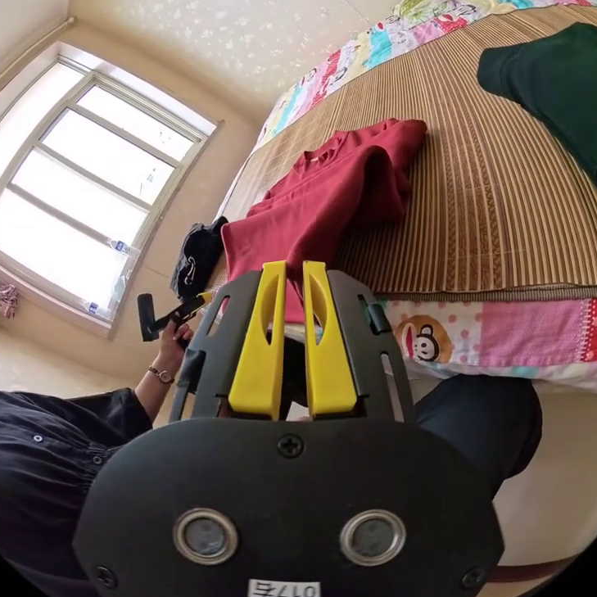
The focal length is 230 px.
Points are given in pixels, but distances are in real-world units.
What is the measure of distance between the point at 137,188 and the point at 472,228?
188.8 centimetres

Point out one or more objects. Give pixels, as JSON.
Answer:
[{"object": "red long sleeve", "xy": [322, 204]}]

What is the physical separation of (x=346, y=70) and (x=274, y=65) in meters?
0.825

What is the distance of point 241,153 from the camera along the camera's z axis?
5.153 feet

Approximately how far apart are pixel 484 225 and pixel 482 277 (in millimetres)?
62

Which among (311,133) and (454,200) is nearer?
(454,200)

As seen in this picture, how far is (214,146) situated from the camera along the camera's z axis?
144.5 centimetres

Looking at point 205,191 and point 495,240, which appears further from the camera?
point 205,191

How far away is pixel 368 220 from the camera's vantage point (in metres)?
0.299

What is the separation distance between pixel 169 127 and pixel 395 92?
186.5 centimetres

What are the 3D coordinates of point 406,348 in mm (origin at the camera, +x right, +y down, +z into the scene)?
(120, 57, 239)

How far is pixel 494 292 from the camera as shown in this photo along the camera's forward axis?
0.177 metres

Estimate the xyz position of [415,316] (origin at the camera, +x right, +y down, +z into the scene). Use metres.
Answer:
(0.131, 0.022, 0.239)

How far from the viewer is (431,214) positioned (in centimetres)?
25.4

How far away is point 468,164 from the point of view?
0.224 meters

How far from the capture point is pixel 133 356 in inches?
52.16

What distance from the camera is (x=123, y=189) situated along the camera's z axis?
123.2 cm
